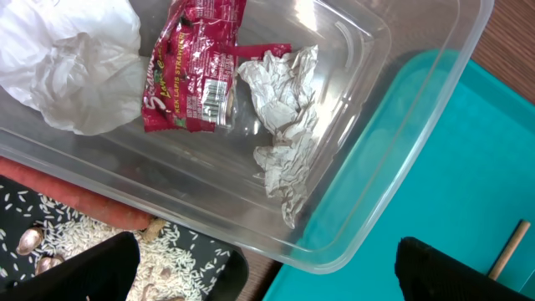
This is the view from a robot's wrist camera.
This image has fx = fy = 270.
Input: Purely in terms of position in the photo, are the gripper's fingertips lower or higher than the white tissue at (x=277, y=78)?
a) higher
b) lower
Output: b
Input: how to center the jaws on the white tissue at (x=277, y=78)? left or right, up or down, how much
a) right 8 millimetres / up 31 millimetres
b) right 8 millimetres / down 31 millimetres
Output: a
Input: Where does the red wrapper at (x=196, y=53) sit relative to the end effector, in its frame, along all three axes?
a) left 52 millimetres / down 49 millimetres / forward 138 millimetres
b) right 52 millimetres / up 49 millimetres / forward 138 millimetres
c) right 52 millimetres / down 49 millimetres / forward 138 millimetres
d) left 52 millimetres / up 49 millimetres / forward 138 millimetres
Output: d
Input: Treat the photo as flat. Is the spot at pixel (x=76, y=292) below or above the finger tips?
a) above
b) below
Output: b
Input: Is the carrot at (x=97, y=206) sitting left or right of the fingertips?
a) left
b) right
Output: a
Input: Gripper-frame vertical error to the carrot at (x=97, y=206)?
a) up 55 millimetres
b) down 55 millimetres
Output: b
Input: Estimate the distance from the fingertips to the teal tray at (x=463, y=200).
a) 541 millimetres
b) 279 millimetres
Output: b
